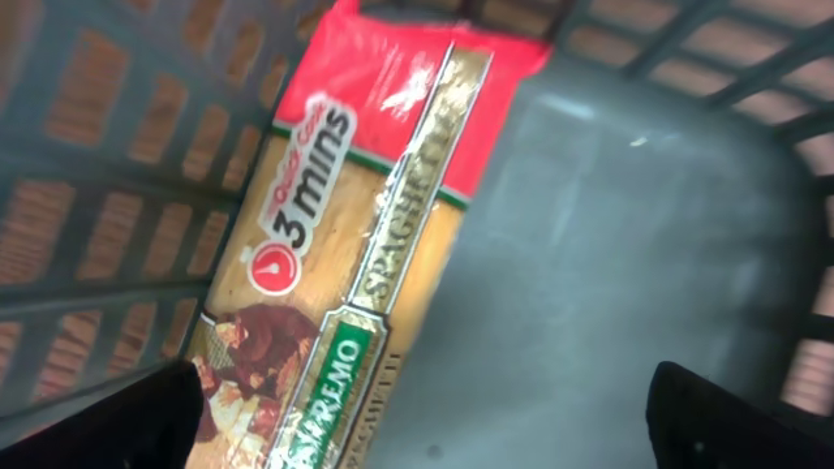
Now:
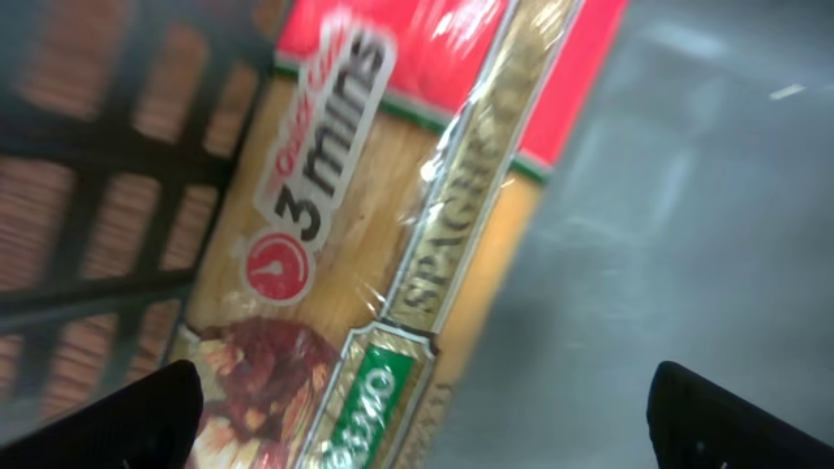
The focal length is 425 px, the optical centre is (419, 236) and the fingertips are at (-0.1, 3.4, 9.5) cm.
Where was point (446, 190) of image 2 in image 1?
[392, 212]
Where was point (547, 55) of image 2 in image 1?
[459, 121]
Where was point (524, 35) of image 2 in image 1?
[442, 110]
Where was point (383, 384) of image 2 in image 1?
[350, 351]
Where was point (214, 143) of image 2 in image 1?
[227, 181]
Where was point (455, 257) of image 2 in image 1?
[399, 259]
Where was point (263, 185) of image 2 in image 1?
[265, 210]
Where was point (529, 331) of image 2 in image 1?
[465, 317]
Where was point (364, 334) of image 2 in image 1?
[336, 314]
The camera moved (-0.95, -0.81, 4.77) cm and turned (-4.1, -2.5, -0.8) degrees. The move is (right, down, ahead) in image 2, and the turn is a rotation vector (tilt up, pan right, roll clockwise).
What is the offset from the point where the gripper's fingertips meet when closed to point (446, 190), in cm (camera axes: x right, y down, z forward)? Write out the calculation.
Same point in image 1: (392, 212)
Lens distortion: small
Corrected for the turn = (392, 212) rotated by (4.1, 2.5, 0.8) degrees = (411, 181)
Disparity in x = 411 − 446 = -35 px
Pixels from centre = 411 − 419 = -8 px
Depth = (focal length × move right − pixels from centre × move ahead) ÷ disparity = (425 × (-0.95) − (-8) × 4.77) ÷ (-35) = (-403.75 − (-38.16)) ÷ (-35) = -365.59 ÷ (-35) = 10.4 cm
Right of the camera = (x − centre x) × depth ÷ focal length = (446 − 419) × 10.4 ÷ 425 = 0.7 cm
Down from the camera = (y − centre y) × depth ÷ focal length = (190 − 236) × 10.4 ÷ 425 = -1.1 cm
Offset = (right, down, depth) − fingertips = (0.7, -1.1, 10.4) − (-0.1, 3.4, 9.5) = (0.8, -4.5, 0.9) cm
Would closing now pinch that exact spot? no
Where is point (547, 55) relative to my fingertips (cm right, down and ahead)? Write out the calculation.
Same point in image 1: (459, 121)
Lens distortion: small
Corrected for the turn = (459, 121) rotated by (4.1, 2.5, 0.8) degrees = (481, 88)
Disparity in x = 481 − 547 = -66 px
Pixels from centre = 481 − 419 = 62 px
Depth = (focal length × move right − pixels from centre × move ahead) ÷ disparity = (425 × (-0.95) − 62 × 4.77) ÷ (-66) = (-403.75 − 295.74) ÷ (-66) = -699.49 ÷ (-66) = 10.6 cm
Right of the camera = (x − centre x) × depth ÷ focal length = (547 − 419) × 10.6 ÷ 425 = 3.2 cm
Down from the camera = (y − centre y) × depth ÷ focal length = (55 − 236) × 10.6 ÷ 425 = -4.5 cm
Offset = (right, down, depth) − fingertips = (3.2, -4.5, 10.6) − (-0.1, 3.4, 9.5) = (3.3, -7.9, 1.1) cm
Would closing now pinch that exact spot? no
